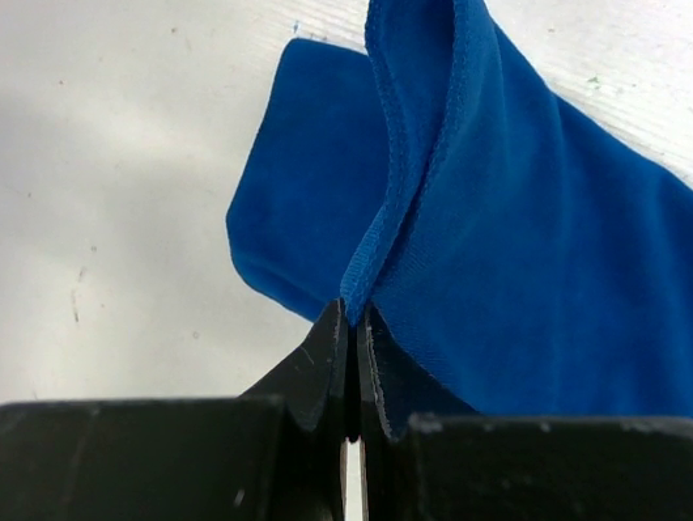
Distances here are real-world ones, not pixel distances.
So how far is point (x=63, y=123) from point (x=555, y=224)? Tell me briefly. It comes to 12.2 inches.
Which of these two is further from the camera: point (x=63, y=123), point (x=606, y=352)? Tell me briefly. Farther: point (x=63, y=123)
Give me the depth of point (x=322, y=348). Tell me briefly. Maybe 4.1 inches.
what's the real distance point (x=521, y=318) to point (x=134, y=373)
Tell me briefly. Best guess: 10.6 inches.
